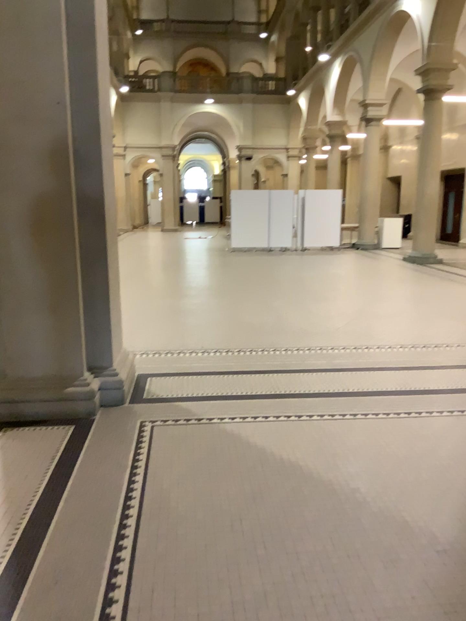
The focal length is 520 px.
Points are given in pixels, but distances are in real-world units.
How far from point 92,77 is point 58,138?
52 cm

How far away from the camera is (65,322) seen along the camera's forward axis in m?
3.68

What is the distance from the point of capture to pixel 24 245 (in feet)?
11.6

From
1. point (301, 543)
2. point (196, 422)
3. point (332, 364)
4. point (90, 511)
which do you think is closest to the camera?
point (301, 543)

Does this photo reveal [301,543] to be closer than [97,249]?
Yes

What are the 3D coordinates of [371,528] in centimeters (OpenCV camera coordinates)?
(65, 106, 242)

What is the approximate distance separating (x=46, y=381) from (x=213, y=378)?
1410mm

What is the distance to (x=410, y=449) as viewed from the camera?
3219 millimetres

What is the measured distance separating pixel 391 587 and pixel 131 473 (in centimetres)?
149

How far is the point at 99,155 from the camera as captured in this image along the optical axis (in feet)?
12.0

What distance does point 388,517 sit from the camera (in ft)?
8.24

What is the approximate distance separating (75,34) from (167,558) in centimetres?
327

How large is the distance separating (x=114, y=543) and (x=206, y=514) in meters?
0.46

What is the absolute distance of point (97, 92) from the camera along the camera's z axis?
3596mm

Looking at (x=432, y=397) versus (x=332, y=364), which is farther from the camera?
(x=332, y=364)

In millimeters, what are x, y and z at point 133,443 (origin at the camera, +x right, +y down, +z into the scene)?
(-627, 893, 3277)

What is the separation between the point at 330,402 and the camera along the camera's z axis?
13.0 feet

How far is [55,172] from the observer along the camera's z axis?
11.4 feet

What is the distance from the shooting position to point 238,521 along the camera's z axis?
97.0 inches

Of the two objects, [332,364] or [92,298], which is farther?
[332,364]

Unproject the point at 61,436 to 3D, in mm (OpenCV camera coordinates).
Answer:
(-1130, 877, 3396)

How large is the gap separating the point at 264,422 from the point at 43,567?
5.95 feet

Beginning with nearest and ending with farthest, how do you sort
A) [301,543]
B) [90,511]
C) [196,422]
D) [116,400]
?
[301,543] → [90,511] → [196,422] → [116,400]
